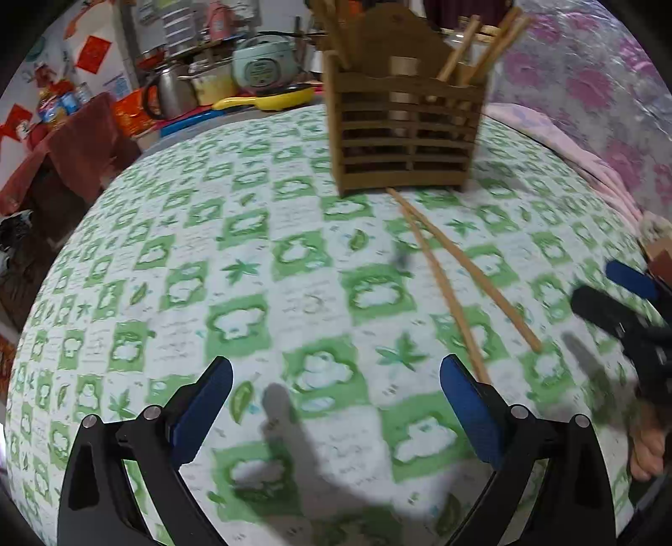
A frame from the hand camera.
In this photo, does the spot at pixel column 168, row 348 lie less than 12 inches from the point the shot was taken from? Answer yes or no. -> Yes
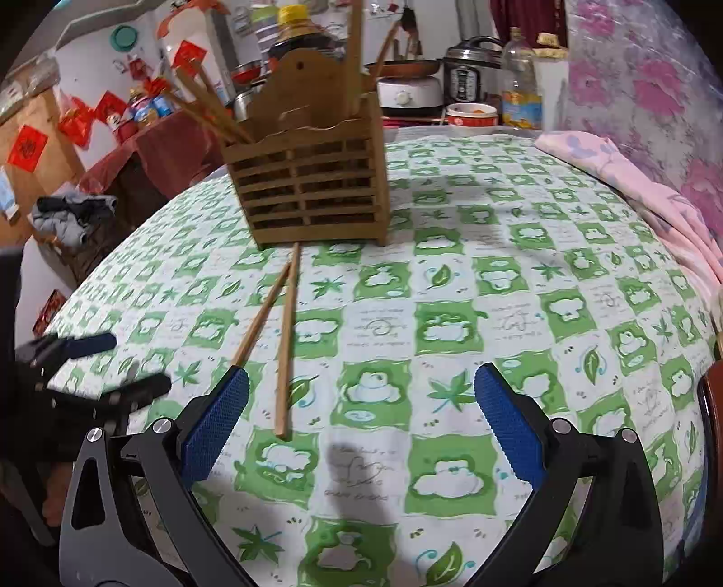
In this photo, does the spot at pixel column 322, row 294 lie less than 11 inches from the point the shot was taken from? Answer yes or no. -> Yes
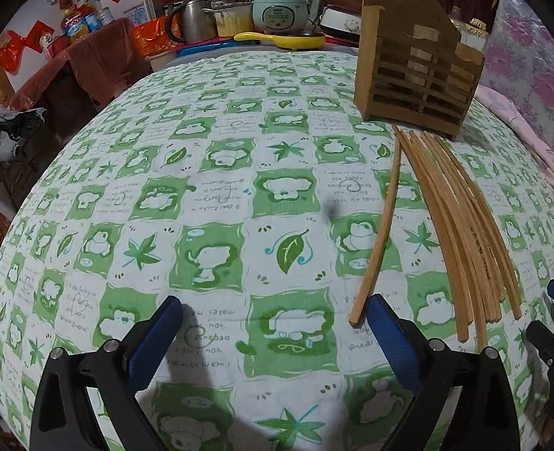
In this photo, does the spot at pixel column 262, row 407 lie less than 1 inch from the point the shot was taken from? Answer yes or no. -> No
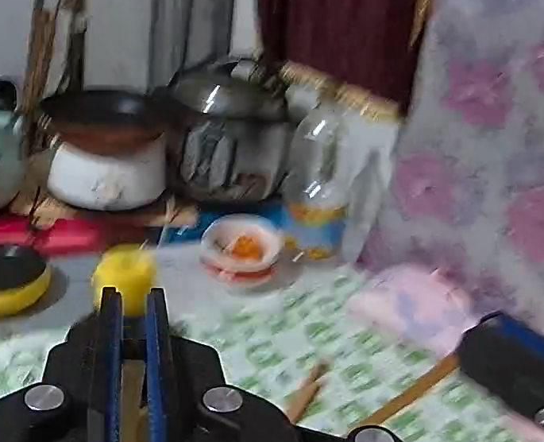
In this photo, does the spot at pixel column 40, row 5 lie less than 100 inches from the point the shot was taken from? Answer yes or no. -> Yes
